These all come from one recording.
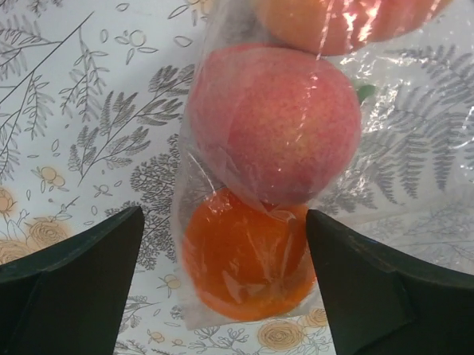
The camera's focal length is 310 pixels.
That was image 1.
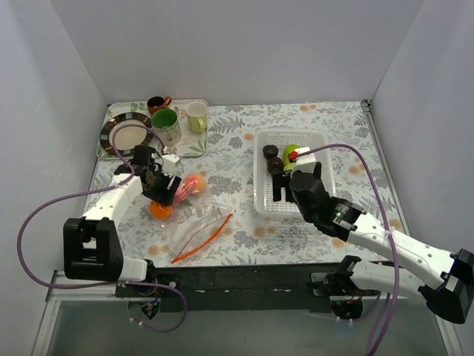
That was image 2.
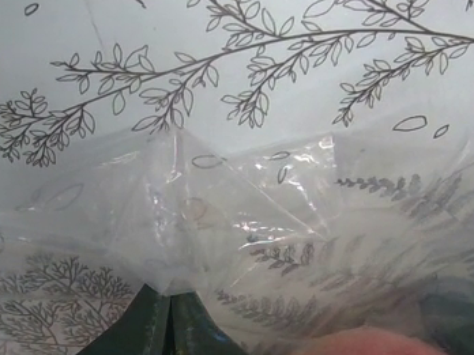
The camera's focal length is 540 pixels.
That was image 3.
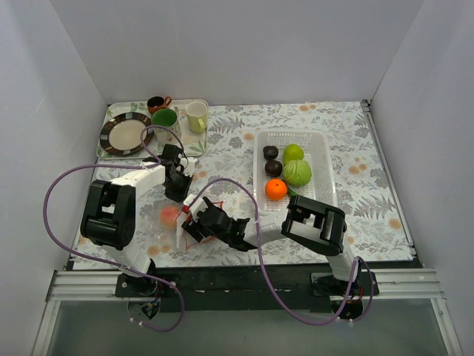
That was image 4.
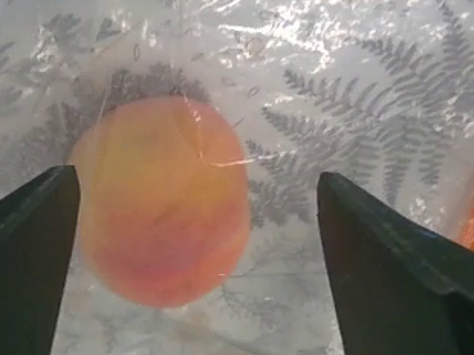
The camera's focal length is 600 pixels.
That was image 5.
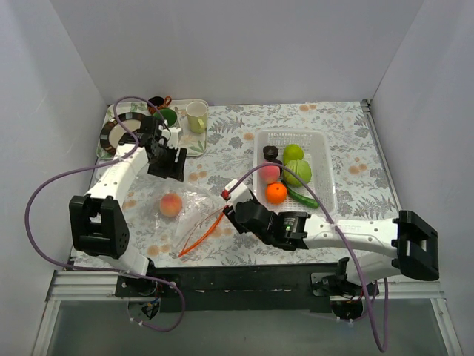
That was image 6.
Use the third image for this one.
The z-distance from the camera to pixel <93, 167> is 12.5 cm.
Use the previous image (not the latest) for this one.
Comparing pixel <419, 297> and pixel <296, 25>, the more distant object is pixel <296, 25>.
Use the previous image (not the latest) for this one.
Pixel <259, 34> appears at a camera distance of 24.9 cm.
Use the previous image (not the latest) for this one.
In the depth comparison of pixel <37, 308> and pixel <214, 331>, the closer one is pixel <37, 308>.
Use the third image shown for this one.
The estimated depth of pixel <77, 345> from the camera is 15.1 cm.
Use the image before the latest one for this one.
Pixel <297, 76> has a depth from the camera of 26.3 cm.
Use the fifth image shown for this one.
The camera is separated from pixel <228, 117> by 26.8 cm.
